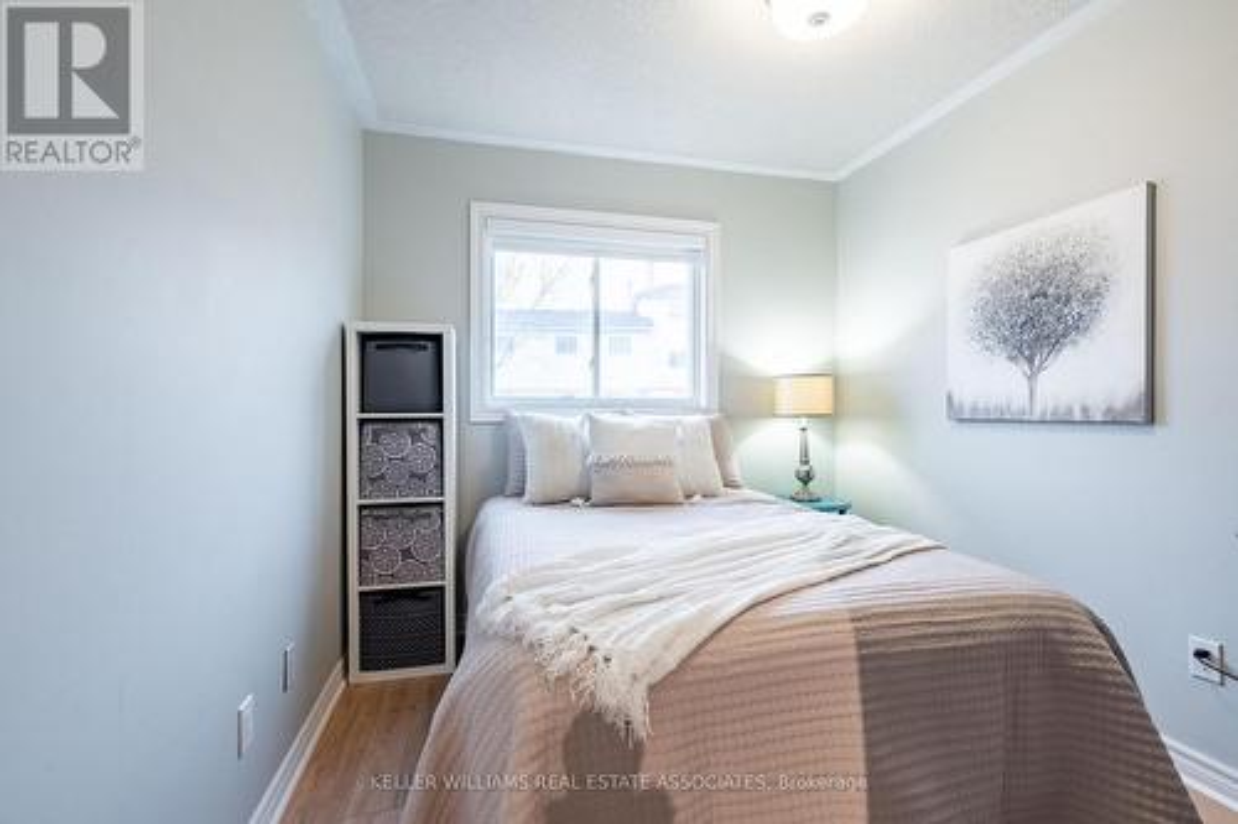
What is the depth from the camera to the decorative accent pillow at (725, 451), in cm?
292.0
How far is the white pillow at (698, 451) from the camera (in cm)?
269.9
